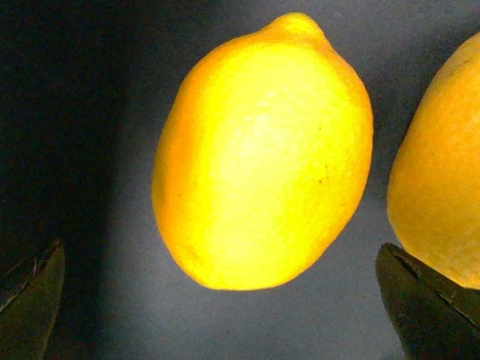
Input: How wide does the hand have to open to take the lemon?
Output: ~7.2 cm
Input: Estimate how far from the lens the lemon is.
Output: ~9.2 cm
